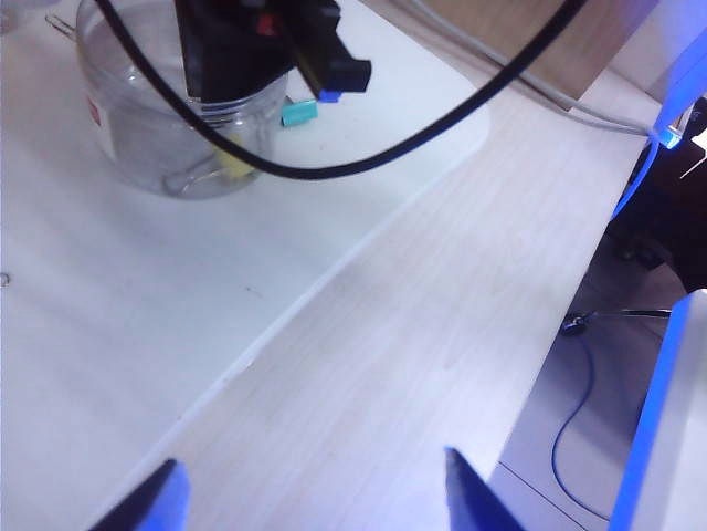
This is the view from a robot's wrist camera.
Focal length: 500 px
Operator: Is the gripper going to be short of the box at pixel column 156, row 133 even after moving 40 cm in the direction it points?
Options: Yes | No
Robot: No
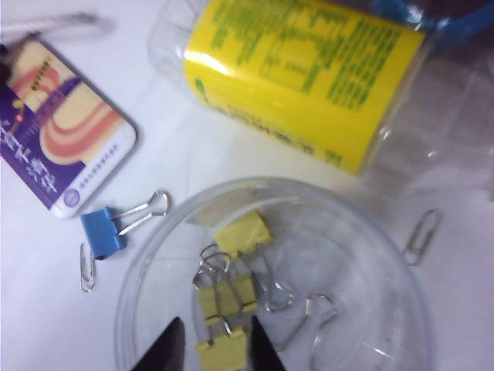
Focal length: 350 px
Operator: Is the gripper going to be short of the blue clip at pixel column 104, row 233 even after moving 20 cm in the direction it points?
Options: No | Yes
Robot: No
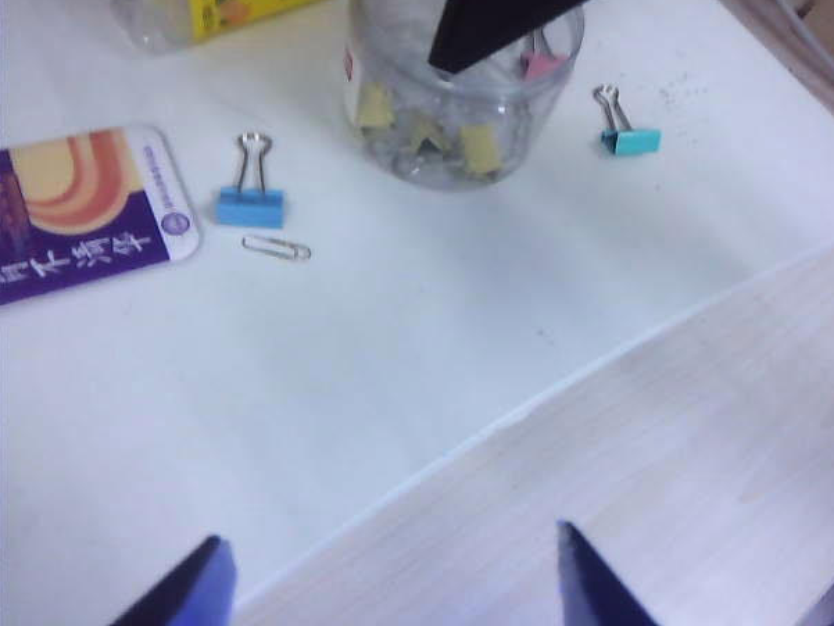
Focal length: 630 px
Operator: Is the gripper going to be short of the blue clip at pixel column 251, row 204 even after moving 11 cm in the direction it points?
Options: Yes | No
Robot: Yes
